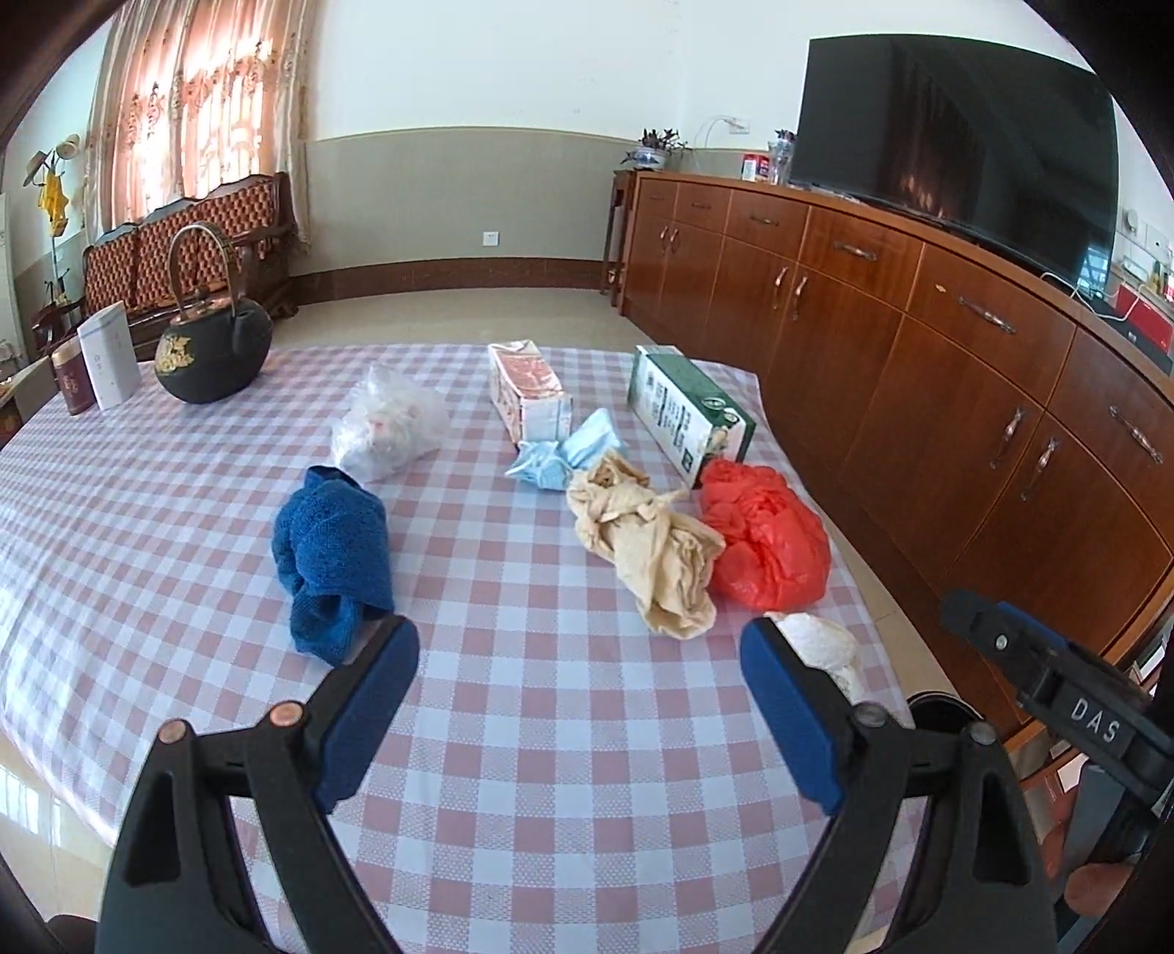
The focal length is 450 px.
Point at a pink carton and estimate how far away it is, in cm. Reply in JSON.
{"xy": [529, 393], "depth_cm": 28.1}
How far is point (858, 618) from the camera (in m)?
0.215
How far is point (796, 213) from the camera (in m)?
0.915
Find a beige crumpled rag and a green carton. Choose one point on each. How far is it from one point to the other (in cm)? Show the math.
Beige crumpled rag: pixel (646, 536), depth ≈ 20.2 cm
Green carton: pixel (687, 415), depth ≈ 29.2 cm
Difference in the image plane ≈ 8.5 cm
Depth difference = 29.2 - 20.2 = 9.0 cm
Distance = √(difference in the image plane² + depth difference²) = √(8.5² + 9.0²) = 12.4 cm
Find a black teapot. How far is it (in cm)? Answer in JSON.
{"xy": [213, 346], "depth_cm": 31.0}
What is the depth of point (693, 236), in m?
1.403
